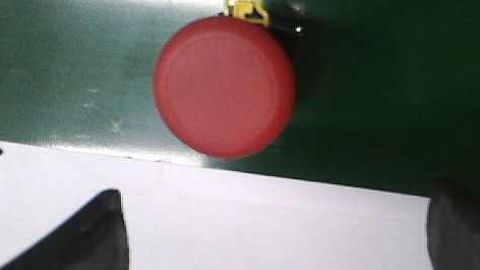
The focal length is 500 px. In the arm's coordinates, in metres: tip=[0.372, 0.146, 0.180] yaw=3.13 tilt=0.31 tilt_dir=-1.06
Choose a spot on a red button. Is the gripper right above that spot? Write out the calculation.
Red button: pixel (225, 87)
Spot straight below the gripper: (312, 145)
Offset right in the image: about -0.016 m
Offset up in the image: about 0.031 m
Image right, in the arm's axes = (cos(yaw), sin(yaw)) = (cos(3.13), sin(3.13)) = (-1.000, 0.012)
Image up, in the arm's axes = (-sin(yaw), cos(yaw)) = (-0.012, -1.000)
Move = offset right * image right + offset up * image up = -0.016 * (-1.000, 0.012) + 0.031 * (-0.012, -1.000) = (0.016, -0.031) m
Target = tip + move = (0.372, 0.146) + (0.016, -0.031) = (0.388, 0.115) m
Length of the move = sqrt(0.016^2 + (-0.031)^2) = 0.035 m
Lined up (within 0.02 m)? 0.035 >= 0.02, so no
